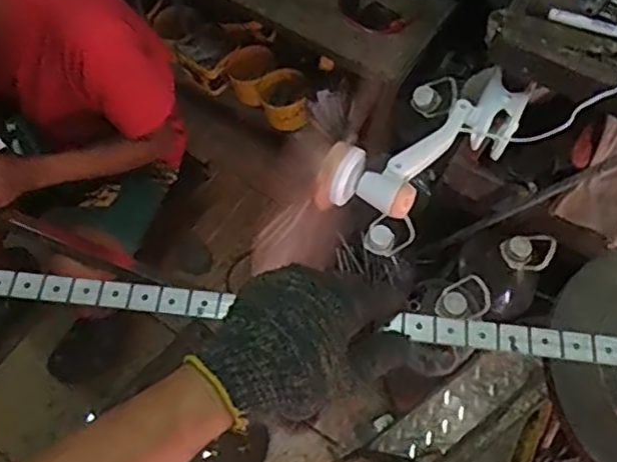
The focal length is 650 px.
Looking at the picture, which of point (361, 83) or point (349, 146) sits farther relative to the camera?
point (361, 83)

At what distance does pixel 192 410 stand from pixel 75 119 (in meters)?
0.805

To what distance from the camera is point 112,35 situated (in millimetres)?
995

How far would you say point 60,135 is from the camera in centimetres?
108.1

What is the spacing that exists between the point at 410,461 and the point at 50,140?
2.669 ft

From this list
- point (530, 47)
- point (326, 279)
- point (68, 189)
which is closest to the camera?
point (326, 279)

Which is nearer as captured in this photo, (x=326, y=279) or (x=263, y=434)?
(x=326, y=279)

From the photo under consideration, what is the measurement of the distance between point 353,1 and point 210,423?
0.994 meters

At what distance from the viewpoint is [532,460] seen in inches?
32.98

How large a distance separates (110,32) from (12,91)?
0.231 meters

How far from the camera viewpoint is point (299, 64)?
1427mm

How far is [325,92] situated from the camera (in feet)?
4.469

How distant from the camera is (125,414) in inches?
15.47

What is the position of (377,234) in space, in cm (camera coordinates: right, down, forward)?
(11.8, 0.6, 111.9)

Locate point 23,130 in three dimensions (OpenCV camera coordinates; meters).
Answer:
(-0.453, -0.160, 1.015)

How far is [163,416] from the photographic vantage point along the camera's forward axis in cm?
38.8

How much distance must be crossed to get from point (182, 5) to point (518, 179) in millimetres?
836

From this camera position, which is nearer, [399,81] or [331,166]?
[331,166]

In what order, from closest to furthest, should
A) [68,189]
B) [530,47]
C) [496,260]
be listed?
1. [530,47]
2. [68,189]
3. [496,260]

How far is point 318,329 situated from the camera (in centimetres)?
41.1

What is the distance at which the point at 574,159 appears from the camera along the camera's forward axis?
102.6 centimetres

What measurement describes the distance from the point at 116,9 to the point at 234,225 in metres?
0.608

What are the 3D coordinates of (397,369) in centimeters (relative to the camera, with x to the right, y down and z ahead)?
(18.1, 28.5, 133.6)
